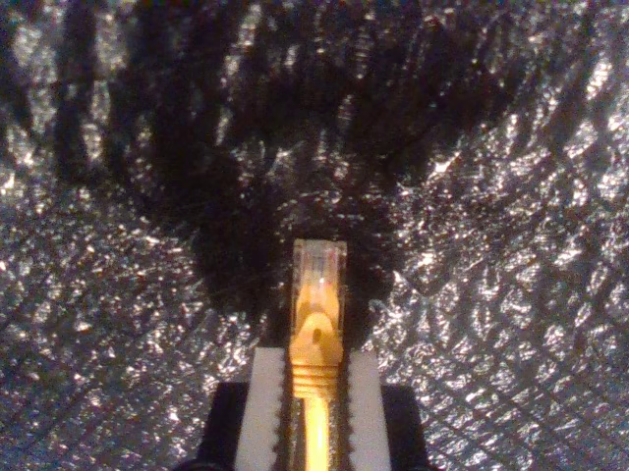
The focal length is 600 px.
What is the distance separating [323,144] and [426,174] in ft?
0.079

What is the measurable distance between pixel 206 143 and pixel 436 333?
0.079 m

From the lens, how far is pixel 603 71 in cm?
12.3

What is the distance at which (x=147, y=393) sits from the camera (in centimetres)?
15.8

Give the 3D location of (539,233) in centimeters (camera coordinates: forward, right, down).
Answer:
(14.4, 5.2, 0.0)

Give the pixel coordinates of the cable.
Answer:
(316, 343)

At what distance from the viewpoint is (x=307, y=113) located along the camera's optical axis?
121 millimetres

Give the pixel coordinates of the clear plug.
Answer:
[319, 276]

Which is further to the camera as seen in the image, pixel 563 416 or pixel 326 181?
pixel 563 416

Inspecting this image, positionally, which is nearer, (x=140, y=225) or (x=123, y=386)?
(x=140, y=225)

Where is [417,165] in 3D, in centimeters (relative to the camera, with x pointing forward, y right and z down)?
(13.0, 2.1, -1.5)

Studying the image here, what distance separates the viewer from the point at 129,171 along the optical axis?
123mm

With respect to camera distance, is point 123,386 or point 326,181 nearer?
point 326,181

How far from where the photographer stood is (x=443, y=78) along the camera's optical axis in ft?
0.393

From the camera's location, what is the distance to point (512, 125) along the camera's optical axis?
12.8 cm

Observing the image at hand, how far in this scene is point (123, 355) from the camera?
0.150m

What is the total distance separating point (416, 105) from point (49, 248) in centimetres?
8.4

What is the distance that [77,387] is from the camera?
15.4 cm

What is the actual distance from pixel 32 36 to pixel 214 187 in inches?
1.70
